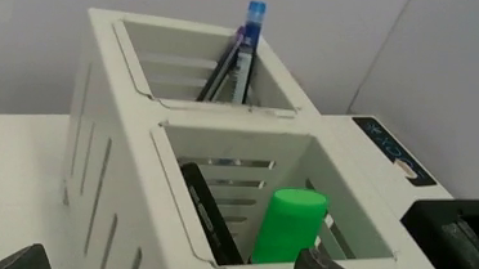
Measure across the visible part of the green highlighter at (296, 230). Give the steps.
True size ~ 2.4 cm
Edges: (262, 219), (317, 238)
Size in the image = sqrt((317 - 262)**2 + (238 - 219)**2) = 58 px
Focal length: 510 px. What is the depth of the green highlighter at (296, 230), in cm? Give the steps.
Depth = focal length * true size / size in the image = 510 * 2.4 / 58 = 21.1 cm
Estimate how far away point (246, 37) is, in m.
0.280
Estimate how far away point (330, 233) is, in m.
0.221
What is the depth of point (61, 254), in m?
0.309
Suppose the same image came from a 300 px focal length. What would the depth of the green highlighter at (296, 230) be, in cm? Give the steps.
Depth = focal length * true size / size in the image = 300 * 2.4 / 58 = 12.4 cm
